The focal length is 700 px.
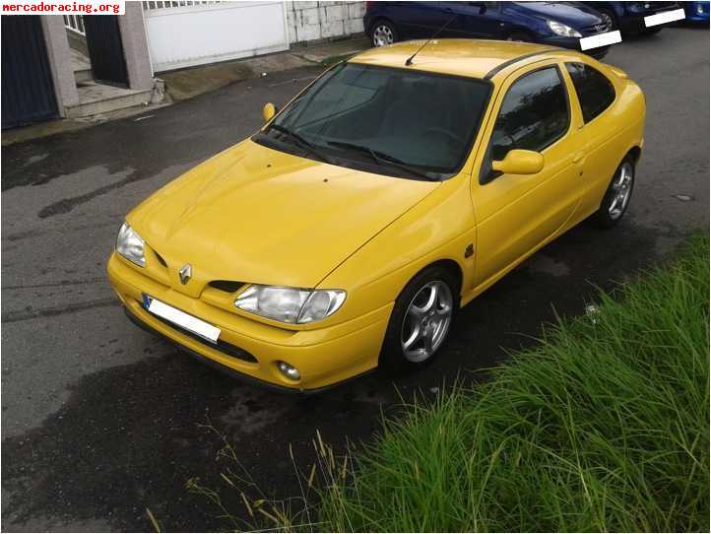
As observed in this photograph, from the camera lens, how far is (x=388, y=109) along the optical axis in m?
4.51

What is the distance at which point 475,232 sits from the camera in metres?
4.06

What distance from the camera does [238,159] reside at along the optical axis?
4.59 meters

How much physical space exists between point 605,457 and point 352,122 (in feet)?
8.58

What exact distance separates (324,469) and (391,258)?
1.10m

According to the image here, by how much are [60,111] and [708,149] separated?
27.2 feet

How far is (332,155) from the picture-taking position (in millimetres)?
4391

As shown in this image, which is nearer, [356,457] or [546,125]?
[356,457]

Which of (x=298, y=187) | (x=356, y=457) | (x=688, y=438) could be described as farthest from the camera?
(x=298, y=187)

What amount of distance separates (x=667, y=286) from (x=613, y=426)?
4.67ft

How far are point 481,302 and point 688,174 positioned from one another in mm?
3720

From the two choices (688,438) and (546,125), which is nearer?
(688,438)

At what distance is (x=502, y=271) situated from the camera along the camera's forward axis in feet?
15.0

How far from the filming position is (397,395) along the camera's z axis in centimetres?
400

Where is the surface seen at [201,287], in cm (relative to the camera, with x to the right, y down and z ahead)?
(-78, 10, 354)

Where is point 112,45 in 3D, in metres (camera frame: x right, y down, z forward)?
(-3.67, -3.34, 10.60)

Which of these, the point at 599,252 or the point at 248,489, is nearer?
the point at 248,489

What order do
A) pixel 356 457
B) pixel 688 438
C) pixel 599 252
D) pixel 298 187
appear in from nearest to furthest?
1. pixel 688 438
2. pixel 356 457
3. pixel 298 187
4. pixel 599 252

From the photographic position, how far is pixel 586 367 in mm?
3291

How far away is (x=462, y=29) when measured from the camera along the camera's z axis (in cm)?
1216

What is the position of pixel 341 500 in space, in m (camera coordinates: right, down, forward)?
(-0.06, 0.93, 2.80)

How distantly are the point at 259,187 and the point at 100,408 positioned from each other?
60.1 inches

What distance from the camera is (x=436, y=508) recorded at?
104 inches
